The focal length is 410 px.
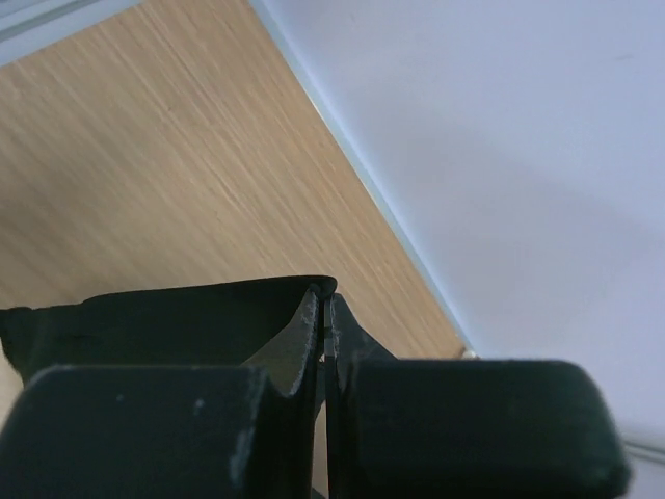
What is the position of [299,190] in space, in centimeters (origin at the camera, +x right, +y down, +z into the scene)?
(-5.0, -9.1, 61.0)

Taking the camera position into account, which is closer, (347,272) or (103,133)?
(103,133)

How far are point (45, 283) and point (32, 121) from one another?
15.8cm

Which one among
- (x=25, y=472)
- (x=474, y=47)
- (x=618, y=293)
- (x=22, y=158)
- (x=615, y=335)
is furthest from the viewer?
(x=615, y=335)

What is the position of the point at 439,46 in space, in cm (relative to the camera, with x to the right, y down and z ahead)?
(13.4, -26.2, 51.6)

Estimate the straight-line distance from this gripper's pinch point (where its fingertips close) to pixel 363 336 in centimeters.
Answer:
4.7

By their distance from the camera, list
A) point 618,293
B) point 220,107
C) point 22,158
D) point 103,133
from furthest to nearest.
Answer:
point 618,293 > point 220,107 > point 103,133 > point 22,158

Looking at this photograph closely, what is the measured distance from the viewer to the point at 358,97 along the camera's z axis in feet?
2.061

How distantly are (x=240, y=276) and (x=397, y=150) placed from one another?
32.3cm

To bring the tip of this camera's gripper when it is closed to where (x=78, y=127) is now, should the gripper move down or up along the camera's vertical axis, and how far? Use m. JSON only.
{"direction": "up", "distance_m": 0.147}

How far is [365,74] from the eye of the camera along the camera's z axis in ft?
1.958

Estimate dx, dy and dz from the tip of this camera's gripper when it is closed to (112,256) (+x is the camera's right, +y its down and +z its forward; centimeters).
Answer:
(-23.1, -1.3, 28.2)

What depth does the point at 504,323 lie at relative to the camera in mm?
814

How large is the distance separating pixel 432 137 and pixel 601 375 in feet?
1.880

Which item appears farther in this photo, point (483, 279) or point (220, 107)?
point (483, 279)

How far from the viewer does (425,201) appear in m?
0.701

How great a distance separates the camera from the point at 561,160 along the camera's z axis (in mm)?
535

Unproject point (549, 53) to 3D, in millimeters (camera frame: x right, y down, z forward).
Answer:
(246, -226, 460)

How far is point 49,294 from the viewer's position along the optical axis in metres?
0.391

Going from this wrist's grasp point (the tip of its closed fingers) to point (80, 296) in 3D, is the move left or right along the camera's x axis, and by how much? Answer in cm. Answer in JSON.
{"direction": "left", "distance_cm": 25.2}

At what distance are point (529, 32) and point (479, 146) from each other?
0.158 m

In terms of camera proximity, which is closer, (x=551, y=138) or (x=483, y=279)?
(x=551, y=138)

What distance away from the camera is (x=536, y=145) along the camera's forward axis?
1.764 feet

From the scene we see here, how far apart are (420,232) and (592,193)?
0.944ft

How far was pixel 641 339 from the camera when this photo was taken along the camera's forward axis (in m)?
0.666

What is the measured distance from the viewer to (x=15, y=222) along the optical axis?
37.7 centimetres

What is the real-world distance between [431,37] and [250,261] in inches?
14.56
